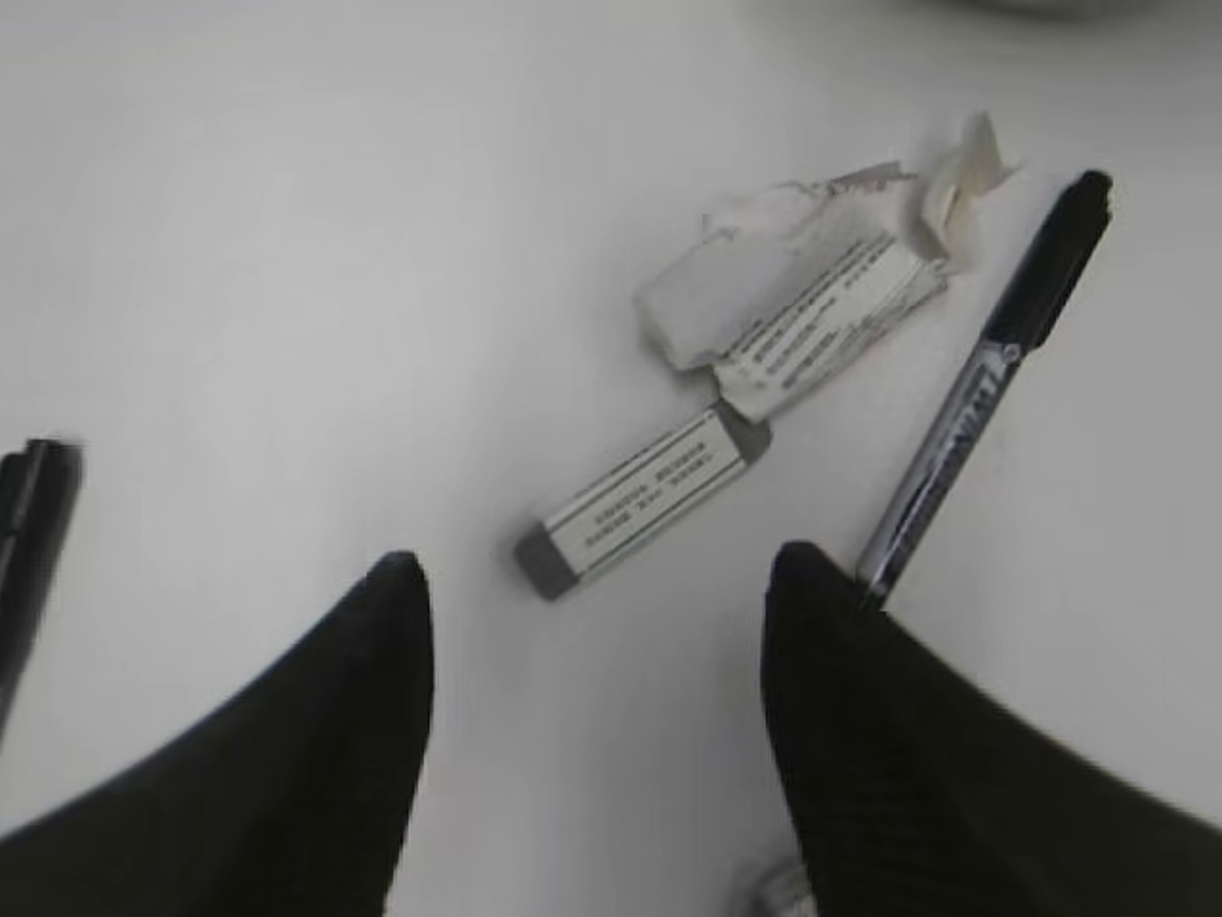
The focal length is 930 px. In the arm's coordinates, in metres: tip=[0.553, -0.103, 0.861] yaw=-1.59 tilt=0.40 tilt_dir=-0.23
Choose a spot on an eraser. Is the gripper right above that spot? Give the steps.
Eraser: pixel (640, 501)
Spot straight below the gripper: (565, 530)
Offset right in the image ≈ 0.016 m
Offset up in the image ≈ 0.005 m
Image right, in the arm's axes = (cos(yaw), sin(yaw)) = (cos(-1.59), sin(-1.59)) = (-0.019, -1.000)
Image up, in the arm's axes = (-sin(yaw), cos(yaw)) = (1.000, -0.019)
Move = offset right × image right + offset up × image up = 0.016 × (-0.019, -1.000) + 0.005 × (1.000, -0.019) = (0.005, -0.016) m
New position = tip + move = (0.553, -0.103) + (0.005, -0.016) = (0.558, -0.119) m
Length of the move = √(0.005² + (-0.016)²) = 0.017 m
Lined up (within 0.02 m)? 0.017 < 0.02, so yes
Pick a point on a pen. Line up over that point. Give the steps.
Pen: pixel (984, 383)
Spot straight below the gripper: (565, 530)
Offset right in the image ≈ 0.098 m
Offset up in the image ≈ 0.031 m
Image right, in the arm's axes = (cos(yaw), sin(yaw)) = (cos(-1.59), sin(-1.59)) = (-0.019, -1.000)
Image up, in the arm's axes = (-sin(yaw), cos(yaw)) = (1.000, -0.019)
Move = offset right × image right + offset up × image up = 0.098 × (-0.019, -1.000) + 0.031 × (1.000, -0.019) = (0.029, -0.099) m
New position = tip + move = (0.553, -0.103) + (0.029, -0.099) = (0.582, -0.202) m
Length of the move = √(0.029² + (-0.099)²) = 0.103 m
Lined up before moving (within 0.02 m)? 0.103 ≥ 0.02, so no
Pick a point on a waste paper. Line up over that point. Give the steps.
Waste paper: pixel (802, 287)
Spot straight below the gripper: (565, 530)
Offset right in the image ≈ 0.048 m
Offset up in the image ≈ 0.051 m
Image right, in the arm's axes = (cos(yaw), sin(yaw)) = (cos(-1.59), sin(-1.59)) = (-0.019, -1.000)
Image up, in the arm's axes = (-sin(yaw), cos(yaw)) = (1.000, -0.019)
Move = offset right × image right + offset up × image up = 0.048 × (-0.019, -1.000) + 0.051 × (1.000, -0.019) = (0.050, -0.049) m
New position = tip + move = (0.553, -0.103) + (0.050, -0.049) = (0.603, -0.152) m
Length of the move = √(0.050² + (-0.049)²) = 0.070 m
Lined up before moving (within 0.02 m)? 0.070 ≥ 0.02, so no
